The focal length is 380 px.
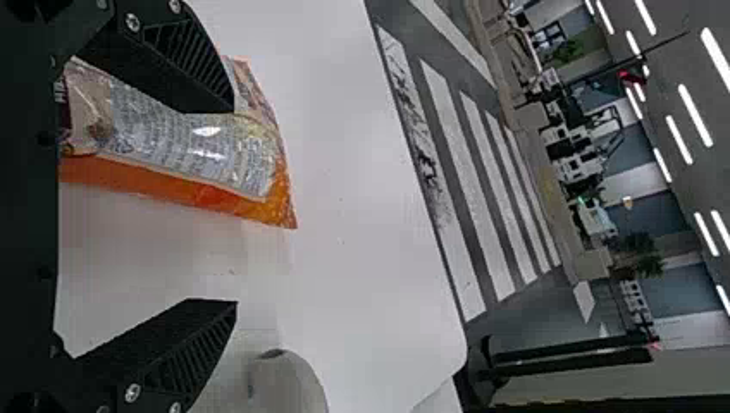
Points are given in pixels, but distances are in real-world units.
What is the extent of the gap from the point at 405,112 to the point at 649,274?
13.841 meters

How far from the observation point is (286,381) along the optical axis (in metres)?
0.223

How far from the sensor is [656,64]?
7.724 metres

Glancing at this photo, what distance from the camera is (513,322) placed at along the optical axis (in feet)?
10.102

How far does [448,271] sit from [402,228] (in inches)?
78.12

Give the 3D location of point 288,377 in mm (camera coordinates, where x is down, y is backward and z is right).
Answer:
(104, -225, -50)

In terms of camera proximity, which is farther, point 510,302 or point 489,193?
point 489,193

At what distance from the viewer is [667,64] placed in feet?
23.305

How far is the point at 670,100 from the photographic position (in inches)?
311.03

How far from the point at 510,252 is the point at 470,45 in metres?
3.649

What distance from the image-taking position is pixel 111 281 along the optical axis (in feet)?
0.729

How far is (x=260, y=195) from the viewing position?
0.914 ft

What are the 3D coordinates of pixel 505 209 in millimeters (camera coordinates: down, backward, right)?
(47, -4110, 1478)

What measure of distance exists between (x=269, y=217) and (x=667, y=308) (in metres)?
16.199

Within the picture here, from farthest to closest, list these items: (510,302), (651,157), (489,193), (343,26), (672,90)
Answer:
(651,157)
(672,90)
(489,193)
(510,302)
(343,26)

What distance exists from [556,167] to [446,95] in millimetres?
5823

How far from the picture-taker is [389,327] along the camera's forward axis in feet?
1.406

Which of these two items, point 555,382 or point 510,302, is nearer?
point 555,382

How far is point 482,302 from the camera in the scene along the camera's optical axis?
270.6 centimetres

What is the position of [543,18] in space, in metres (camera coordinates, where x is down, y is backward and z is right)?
(-7.271, -14.417, 6.693)

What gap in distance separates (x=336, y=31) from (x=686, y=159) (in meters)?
11.028

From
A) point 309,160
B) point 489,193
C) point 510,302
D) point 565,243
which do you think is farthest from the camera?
point 565,243

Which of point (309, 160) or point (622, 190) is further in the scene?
point (622, 190)
